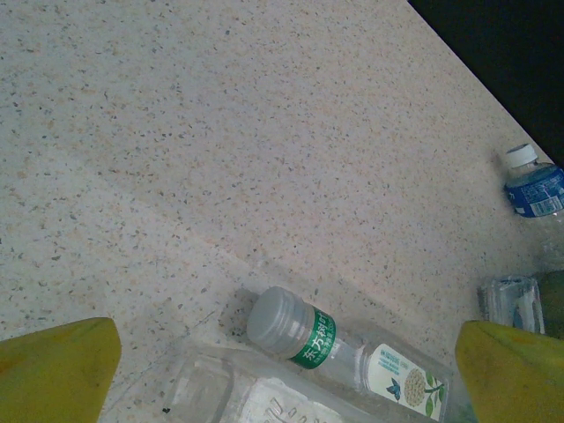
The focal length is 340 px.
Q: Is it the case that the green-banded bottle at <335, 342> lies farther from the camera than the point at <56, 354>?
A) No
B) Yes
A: B)
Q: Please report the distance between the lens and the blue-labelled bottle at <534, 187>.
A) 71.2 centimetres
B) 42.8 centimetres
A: B)
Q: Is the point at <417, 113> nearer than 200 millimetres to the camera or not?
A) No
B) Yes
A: A)
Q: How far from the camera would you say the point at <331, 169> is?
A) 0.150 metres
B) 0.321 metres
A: B)
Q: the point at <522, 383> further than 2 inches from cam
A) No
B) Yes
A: B)
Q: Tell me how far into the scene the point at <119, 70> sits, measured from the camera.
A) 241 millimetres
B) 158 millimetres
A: A)
